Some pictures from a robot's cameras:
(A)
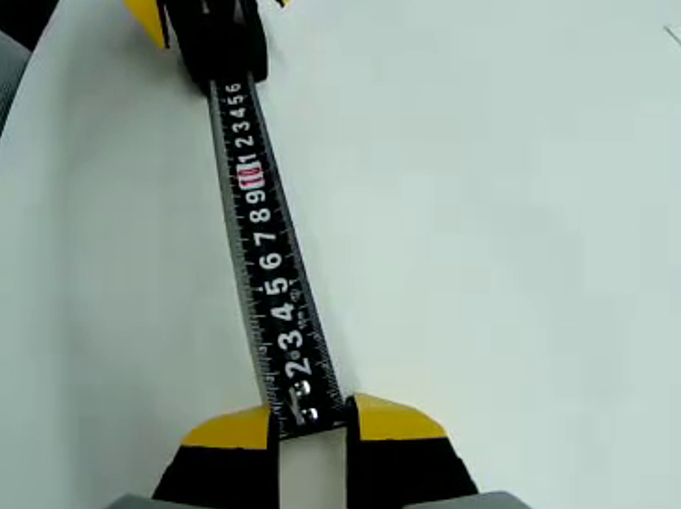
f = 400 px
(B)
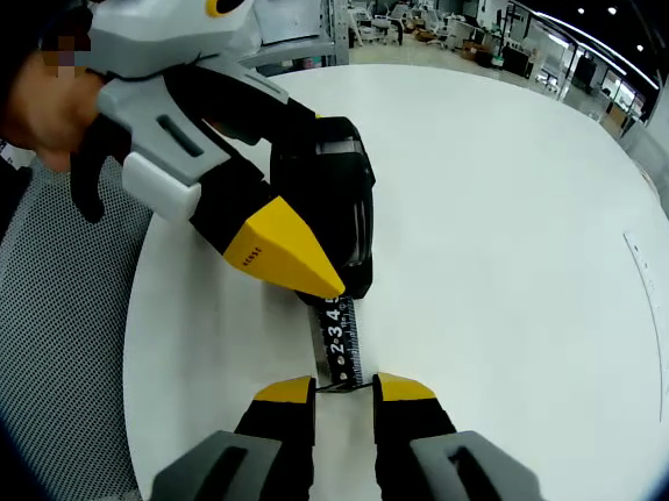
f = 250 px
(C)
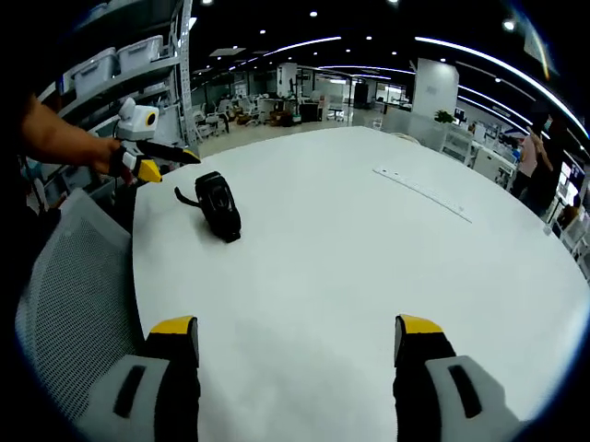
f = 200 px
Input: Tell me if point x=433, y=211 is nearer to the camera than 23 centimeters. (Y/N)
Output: N
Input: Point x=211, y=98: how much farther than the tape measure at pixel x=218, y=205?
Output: Approximately 408.0 centimeters.
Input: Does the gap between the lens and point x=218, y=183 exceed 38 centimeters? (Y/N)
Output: N
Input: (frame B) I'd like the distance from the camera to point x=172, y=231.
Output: Point x=172, y=231 sits about 19.0 centimeters away.
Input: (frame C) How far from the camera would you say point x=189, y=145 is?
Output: 89.6 centimeters or so.
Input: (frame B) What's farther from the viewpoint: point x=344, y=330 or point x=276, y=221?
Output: Point x=344, y=330 is further.
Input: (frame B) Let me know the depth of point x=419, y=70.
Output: I'd say 36.3 centimeters.
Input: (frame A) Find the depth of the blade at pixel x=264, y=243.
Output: I'd estimate 14.7 centimeters.
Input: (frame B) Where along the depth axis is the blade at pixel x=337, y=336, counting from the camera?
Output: 12.6 centimeters or so.
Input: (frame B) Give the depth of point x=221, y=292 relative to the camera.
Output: Its depth is about 15.6 centimeters.
